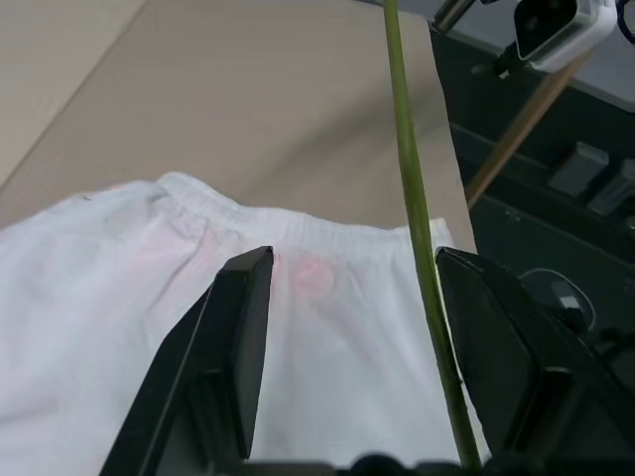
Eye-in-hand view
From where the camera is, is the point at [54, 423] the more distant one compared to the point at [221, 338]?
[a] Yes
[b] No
[a] Yes
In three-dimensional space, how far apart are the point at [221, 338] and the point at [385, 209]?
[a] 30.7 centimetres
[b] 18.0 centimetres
[a] 30.7 centimetres
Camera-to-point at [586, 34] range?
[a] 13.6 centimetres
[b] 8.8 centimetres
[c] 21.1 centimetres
[c] 21.1 centimetres
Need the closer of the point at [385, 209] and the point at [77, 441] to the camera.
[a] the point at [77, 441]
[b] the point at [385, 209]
[a] the point at [77, 441]
